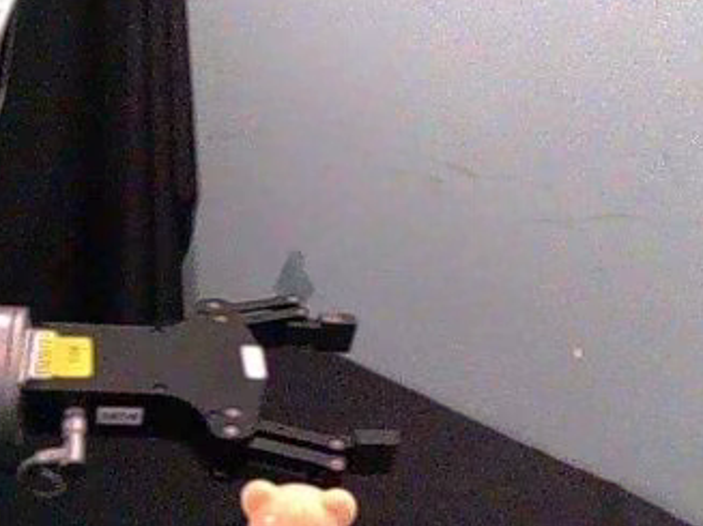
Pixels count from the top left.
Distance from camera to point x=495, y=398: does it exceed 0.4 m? Yes
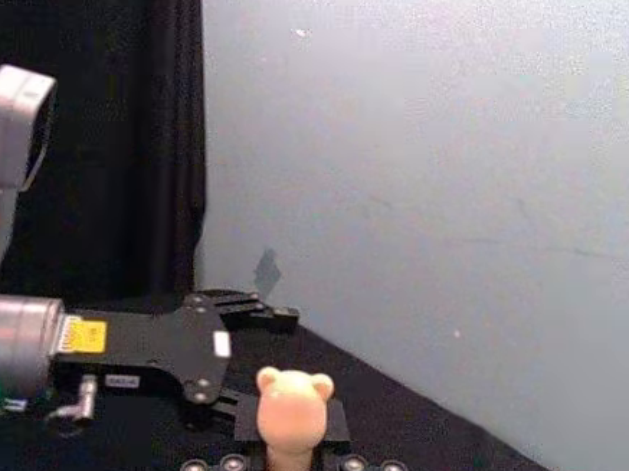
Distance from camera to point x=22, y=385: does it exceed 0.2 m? Yes
